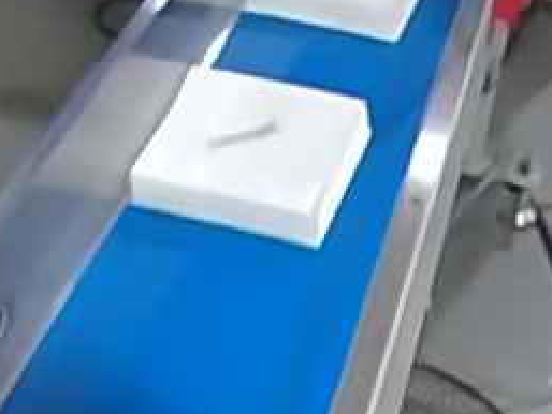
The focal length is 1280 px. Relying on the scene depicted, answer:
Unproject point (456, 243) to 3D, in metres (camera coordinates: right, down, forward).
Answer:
(0.273, 0.055, 1.951)

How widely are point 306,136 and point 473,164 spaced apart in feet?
4.226

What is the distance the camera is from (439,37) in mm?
911

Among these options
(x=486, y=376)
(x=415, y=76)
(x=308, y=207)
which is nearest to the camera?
(x=308, y=207)

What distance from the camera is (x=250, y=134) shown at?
775 millimetres

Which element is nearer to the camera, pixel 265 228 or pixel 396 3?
pixel 265 228

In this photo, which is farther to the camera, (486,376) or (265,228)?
(486,376)

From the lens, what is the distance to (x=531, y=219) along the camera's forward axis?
2015 mm

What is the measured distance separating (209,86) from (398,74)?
0.158 metres

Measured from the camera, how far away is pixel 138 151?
0.766 m

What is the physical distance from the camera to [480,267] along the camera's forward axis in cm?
195.3

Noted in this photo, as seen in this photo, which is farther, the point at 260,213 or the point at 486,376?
the point at 486,376

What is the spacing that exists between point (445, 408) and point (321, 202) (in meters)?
0.514

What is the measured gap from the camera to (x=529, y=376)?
1890mm

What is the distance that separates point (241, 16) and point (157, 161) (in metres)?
0.216

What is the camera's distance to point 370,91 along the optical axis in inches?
35.13

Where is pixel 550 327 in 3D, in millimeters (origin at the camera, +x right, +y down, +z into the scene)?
(408, 178, 1921)

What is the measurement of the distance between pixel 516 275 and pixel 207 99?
1.256 m

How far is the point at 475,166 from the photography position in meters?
2.049

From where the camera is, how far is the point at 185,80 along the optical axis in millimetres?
813

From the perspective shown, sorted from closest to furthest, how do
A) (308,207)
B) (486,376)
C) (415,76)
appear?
(308,207), (415,76), (486,376)

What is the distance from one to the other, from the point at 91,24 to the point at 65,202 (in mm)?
1680

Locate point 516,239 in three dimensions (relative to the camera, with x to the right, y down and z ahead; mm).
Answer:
(371, 49, 1990)
